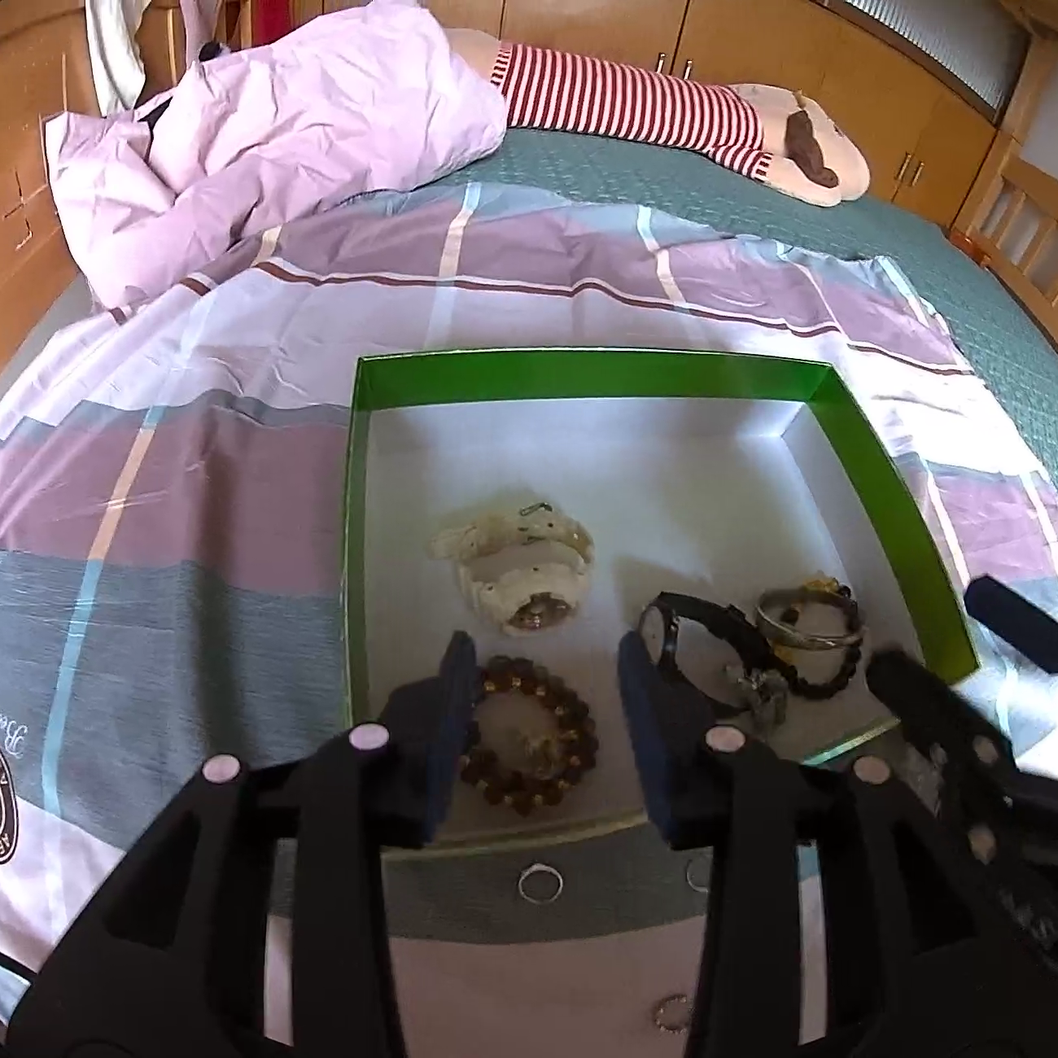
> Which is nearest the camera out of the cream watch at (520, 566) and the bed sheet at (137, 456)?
The cream watch is nearer the lens.
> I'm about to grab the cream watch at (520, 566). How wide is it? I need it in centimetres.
The cream watch at (520, 566): about 6.4 cm.
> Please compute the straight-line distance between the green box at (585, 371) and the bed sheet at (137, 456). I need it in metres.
Close to 0.294 m.
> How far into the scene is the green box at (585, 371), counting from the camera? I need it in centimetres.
Depth: 24.8 cm.
